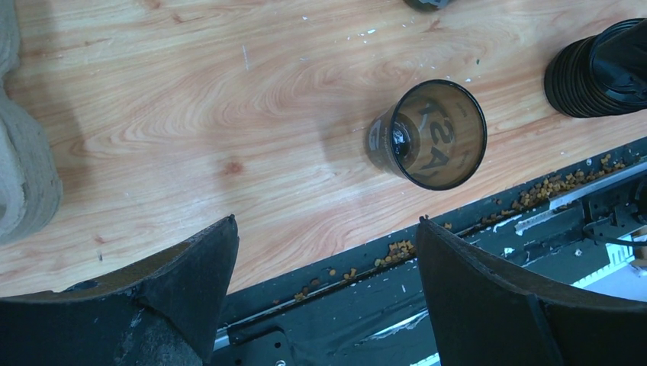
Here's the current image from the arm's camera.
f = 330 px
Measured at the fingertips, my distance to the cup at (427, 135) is 0.218 m.
